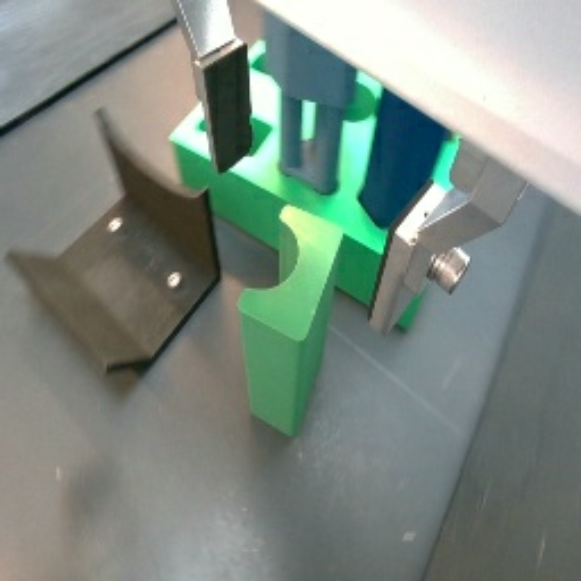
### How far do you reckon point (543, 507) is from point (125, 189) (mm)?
347 millimetres.

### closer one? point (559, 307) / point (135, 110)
Point (559, 307).

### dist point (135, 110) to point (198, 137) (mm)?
150 millimetres.

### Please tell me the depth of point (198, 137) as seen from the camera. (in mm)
305 millimetres.

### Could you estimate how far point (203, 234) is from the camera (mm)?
267 millimetres.

